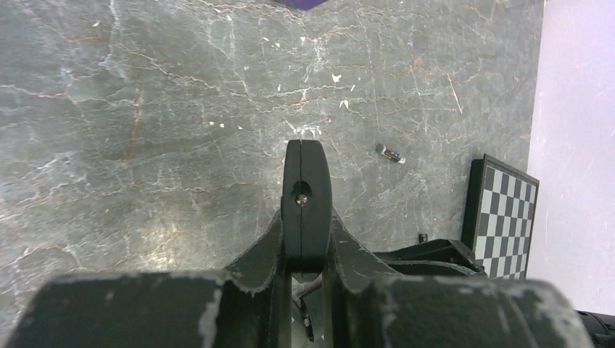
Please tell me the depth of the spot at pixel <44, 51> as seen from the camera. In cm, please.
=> 15.0 centimeters
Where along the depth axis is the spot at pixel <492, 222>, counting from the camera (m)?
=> 0.500 meters
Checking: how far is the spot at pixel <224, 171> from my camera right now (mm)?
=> 216 millimeters
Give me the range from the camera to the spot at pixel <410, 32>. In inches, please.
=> 13.7 inches
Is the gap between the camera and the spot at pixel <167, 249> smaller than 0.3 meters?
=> Yep
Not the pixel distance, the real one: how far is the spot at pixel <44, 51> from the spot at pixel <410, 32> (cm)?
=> 32.6 centimeters
